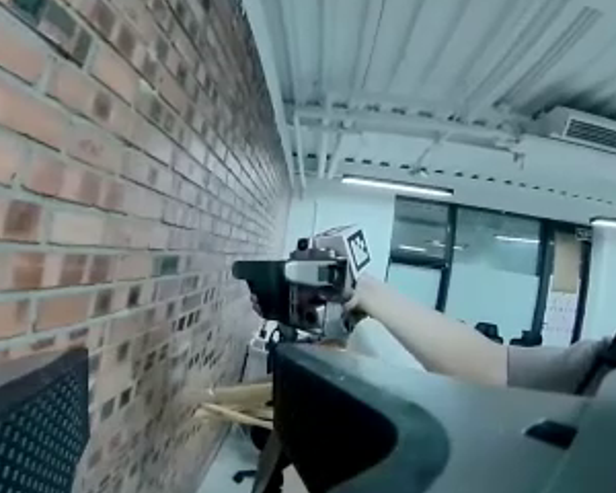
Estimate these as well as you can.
Depth to the point at 302,93, please. Depth: 2.45 m.
Which is nearer in depth, the point at 315,40 or the point at 165,274? I'd say the point at 165,274.
Depth ordering question: the point at 29,83 in front of the point at 220,319 relative to the camera? Yes.
